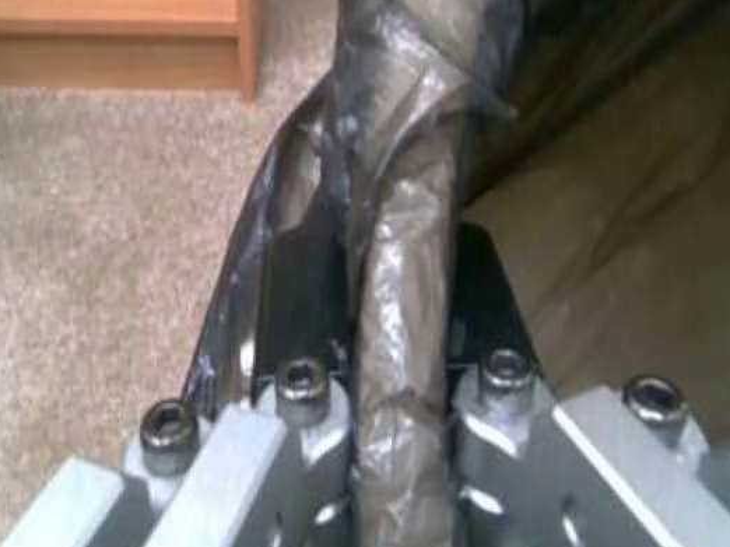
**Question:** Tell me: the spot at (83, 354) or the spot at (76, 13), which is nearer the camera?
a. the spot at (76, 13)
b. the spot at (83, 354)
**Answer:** b

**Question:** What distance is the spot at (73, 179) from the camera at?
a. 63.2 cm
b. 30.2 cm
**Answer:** a

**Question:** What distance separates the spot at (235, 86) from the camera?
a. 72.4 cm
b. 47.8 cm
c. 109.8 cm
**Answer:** a

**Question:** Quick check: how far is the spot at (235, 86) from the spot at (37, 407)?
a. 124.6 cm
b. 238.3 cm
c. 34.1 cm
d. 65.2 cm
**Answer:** c

